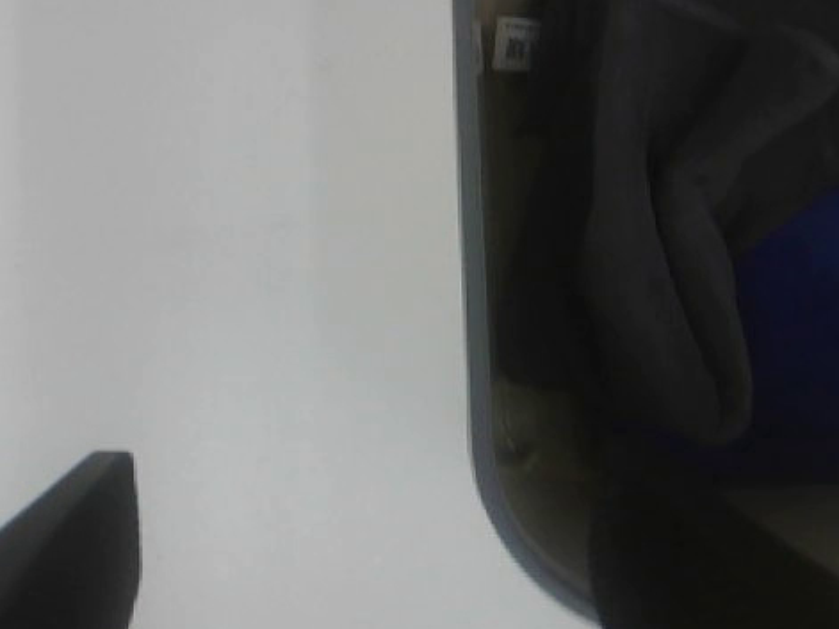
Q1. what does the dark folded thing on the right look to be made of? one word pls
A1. Fabric

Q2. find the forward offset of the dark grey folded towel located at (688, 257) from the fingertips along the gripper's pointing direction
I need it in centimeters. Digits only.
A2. 18.9

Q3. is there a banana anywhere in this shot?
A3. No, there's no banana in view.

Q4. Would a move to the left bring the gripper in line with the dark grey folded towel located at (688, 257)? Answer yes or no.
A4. No

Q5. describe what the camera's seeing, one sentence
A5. A plain white surface on the left next to a grey-rimmed bin or tray on the right holding a dark folded cloth and something deep blue, with dark gripper fingers at the bottom edge.

